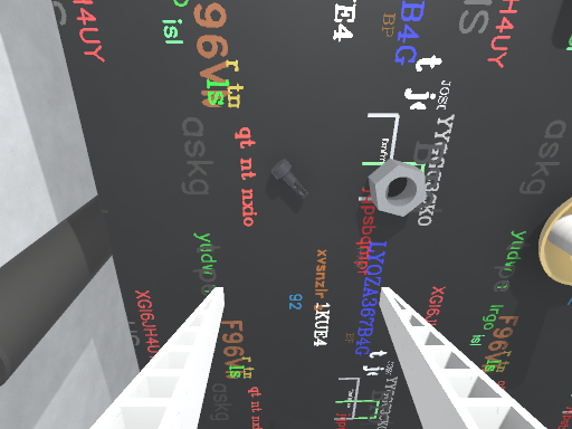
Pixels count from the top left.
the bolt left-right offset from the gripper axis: left by 0.6 cm
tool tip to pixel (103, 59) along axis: 10.9 cm
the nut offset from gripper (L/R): right by 9.1 cm
